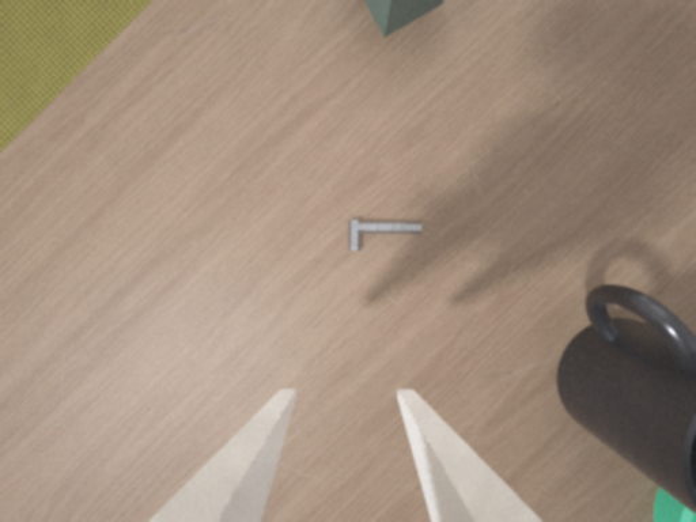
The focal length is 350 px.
Please report the distance between the lens and the mug at x=636, y=386. [cm] Number only.
16.4
From where this photo was taken, how far away is the hex key at x=378, y=229, in cm? Number only.
20.9
So how far away from us is the point at x=475, y=23 in this picture, in cm? Number only.
21.1
Distance of the point at x=170, y=50 from the lens, in cm? Number only.
21.1
Check: the point at x=480, y=82 nearer than 9.3 centimetres to camera? Answer yes or no.
No.
Tell me the distance from the viewpoint to the point at x=693, y=331. [cm] Number only.
21.9
